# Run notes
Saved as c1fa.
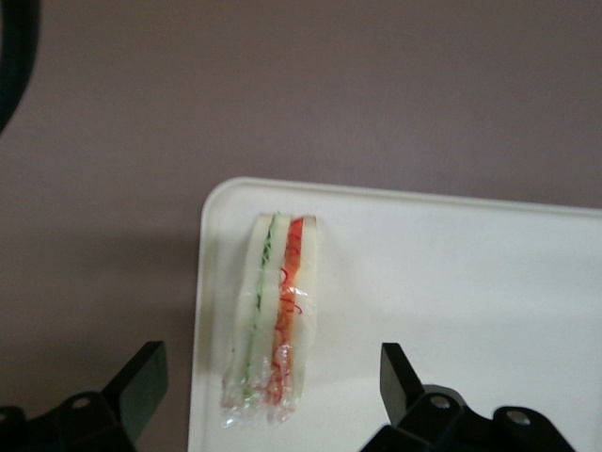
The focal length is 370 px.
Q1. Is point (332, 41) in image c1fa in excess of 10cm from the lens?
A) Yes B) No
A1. A

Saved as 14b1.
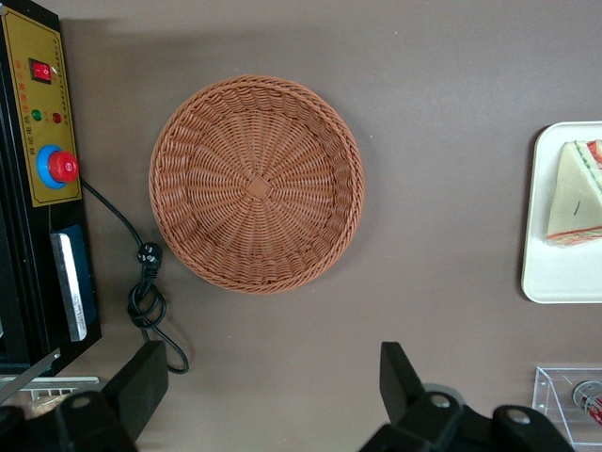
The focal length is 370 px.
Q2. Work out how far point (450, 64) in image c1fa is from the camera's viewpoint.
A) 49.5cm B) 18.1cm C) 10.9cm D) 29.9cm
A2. D

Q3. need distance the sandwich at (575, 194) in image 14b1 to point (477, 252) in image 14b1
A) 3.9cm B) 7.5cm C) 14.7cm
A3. C

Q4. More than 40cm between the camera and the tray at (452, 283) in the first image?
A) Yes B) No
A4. B

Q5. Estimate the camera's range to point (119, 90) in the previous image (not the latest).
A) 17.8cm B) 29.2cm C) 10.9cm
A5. B

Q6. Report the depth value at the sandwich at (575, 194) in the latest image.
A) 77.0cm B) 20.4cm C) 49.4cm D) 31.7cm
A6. C

